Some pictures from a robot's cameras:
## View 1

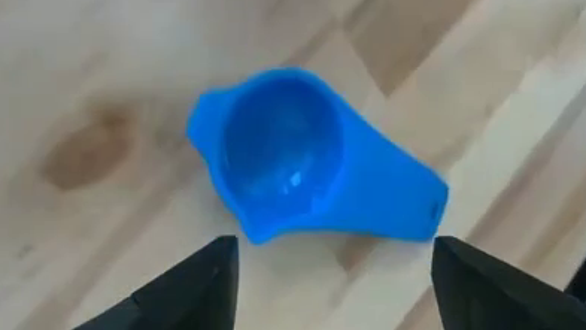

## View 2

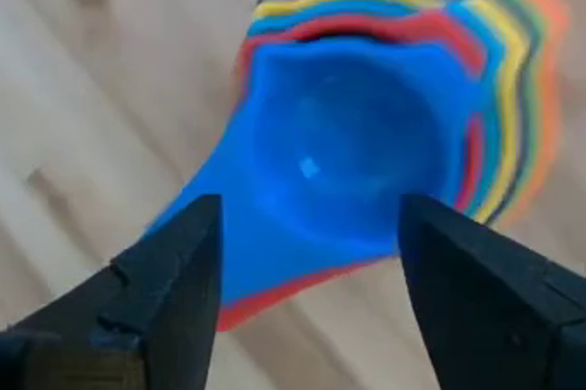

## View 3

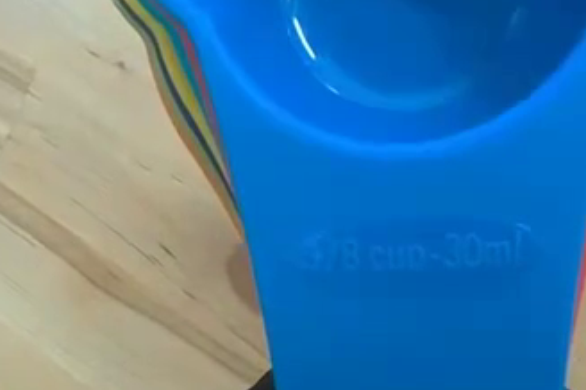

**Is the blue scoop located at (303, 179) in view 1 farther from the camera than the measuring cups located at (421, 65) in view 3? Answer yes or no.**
Yes

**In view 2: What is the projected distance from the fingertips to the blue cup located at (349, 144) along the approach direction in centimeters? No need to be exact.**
Approx. 4 cm

